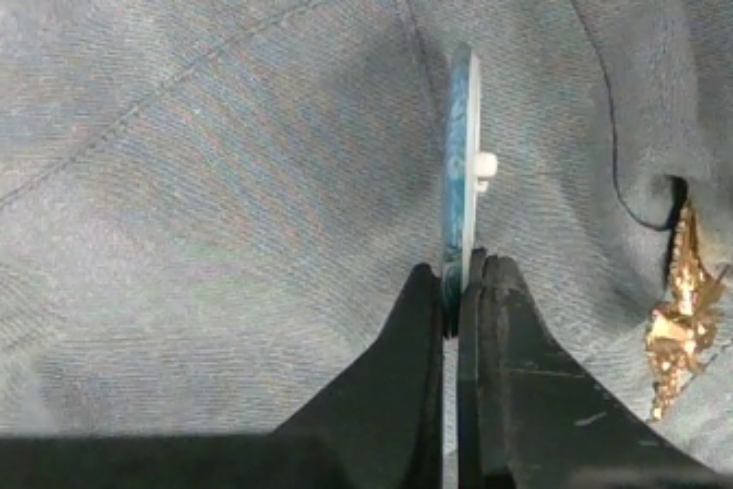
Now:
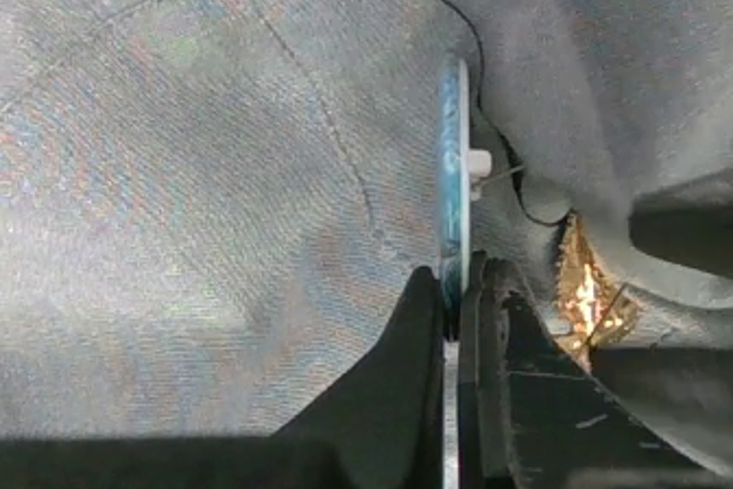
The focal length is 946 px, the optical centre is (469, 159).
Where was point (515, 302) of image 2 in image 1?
on the gripper
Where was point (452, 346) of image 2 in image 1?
on the gripper
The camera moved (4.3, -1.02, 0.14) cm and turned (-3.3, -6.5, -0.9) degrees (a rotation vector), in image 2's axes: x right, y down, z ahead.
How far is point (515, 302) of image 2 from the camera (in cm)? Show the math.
In image 1: it moves with the camera, so can't triangulate
Estimated depth ≈ 12.7 cm
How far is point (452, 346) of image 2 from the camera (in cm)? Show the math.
In image 1: it moves with the camera, so can't triangulate
Estimated depth ≈ 11.6 cm
